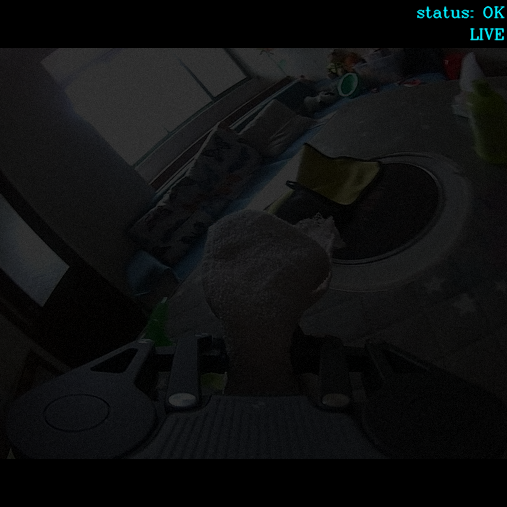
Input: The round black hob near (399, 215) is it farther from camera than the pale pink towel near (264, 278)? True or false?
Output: true
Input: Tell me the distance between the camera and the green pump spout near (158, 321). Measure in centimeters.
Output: 15.4
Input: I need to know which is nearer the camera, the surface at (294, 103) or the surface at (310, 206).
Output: surface at (310, 206)
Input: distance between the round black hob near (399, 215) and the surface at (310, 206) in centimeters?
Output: 13.9
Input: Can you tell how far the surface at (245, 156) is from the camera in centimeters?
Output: 193.3
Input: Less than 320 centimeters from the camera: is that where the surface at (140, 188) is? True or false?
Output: true
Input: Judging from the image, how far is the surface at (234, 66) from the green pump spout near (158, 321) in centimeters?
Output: 356.2
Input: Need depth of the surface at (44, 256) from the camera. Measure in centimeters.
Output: 172.3
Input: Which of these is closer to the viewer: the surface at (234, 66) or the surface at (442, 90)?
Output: surface at (442, 90)
